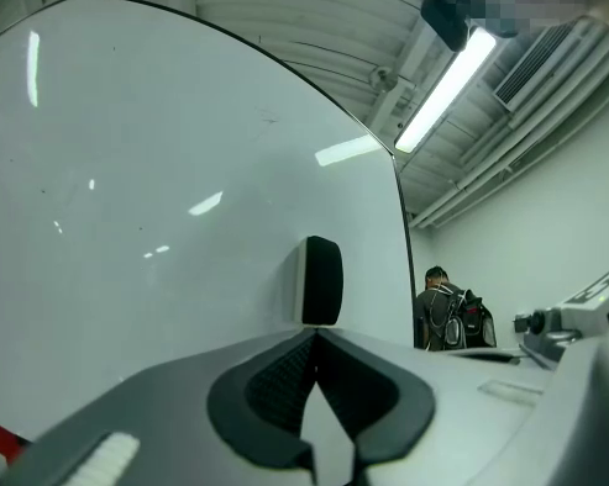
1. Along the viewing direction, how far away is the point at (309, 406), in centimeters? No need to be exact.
20cm.
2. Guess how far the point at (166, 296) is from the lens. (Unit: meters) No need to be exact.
0.15m.
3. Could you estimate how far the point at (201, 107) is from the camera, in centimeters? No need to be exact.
21cm.
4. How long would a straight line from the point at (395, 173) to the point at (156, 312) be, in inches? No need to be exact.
25in.
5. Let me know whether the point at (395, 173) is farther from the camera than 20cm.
Yes.
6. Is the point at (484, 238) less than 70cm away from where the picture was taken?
No.
